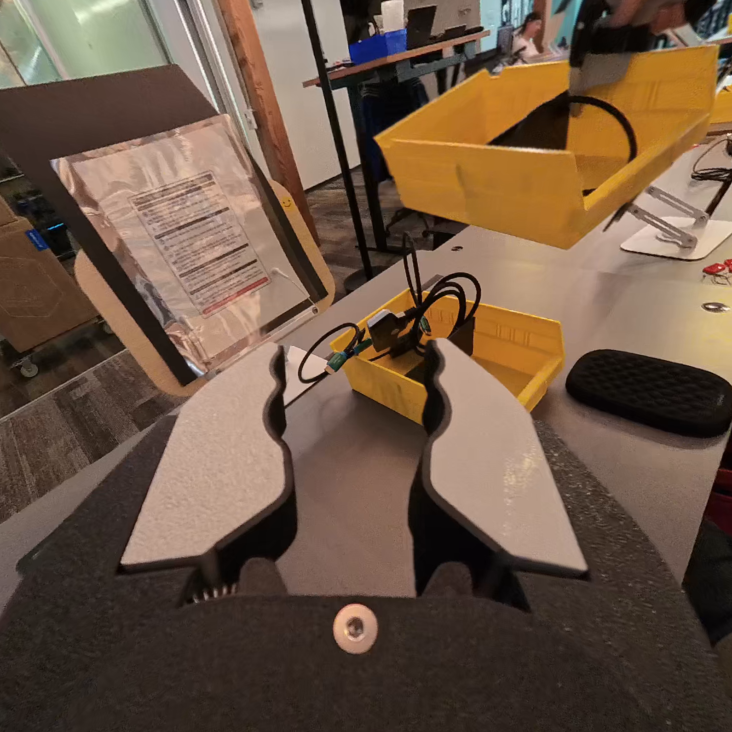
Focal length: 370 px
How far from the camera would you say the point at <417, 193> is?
49.3 cm
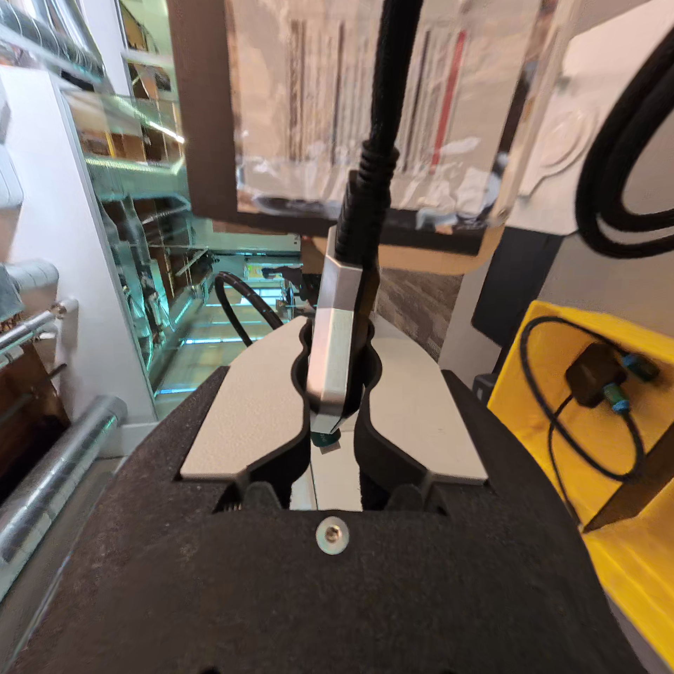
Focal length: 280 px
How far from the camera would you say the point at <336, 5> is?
26.8 cm
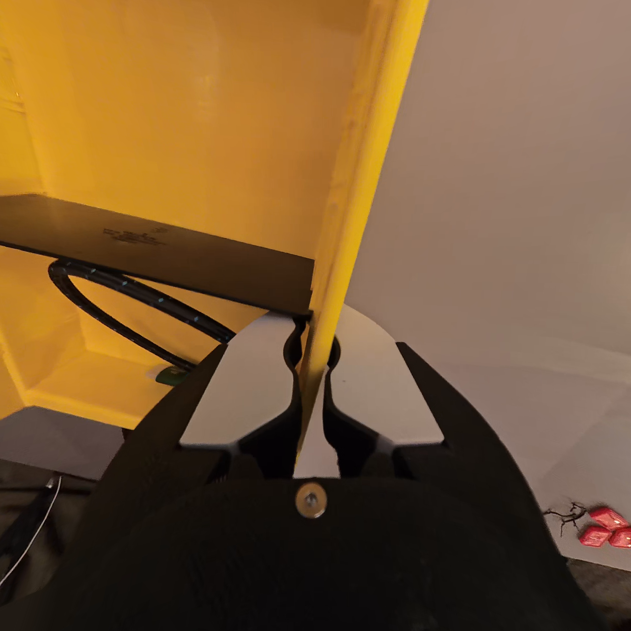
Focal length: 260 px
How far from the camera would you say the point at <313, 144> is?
14.3 cm
